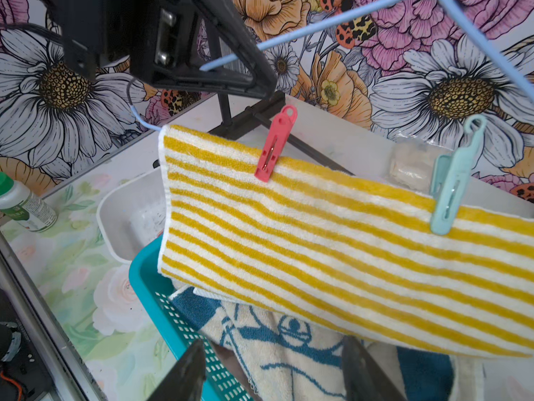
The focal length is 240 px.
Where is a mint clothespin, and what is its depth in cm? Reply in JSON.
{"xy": [453, 166], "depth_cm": 14.3}
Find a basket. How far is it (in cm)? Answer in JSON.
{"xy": [226, 398], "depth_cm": 23.0}
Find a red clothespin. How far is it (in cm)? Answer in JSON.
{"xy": [285, 119], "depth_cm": 15.6}
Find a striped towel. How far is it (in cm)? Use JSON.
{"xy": [318, 244], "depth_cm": 19.6}
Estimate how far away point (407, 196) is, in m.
0.16
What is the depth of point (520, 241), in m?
0.15
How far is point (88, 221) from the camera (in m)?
0.46
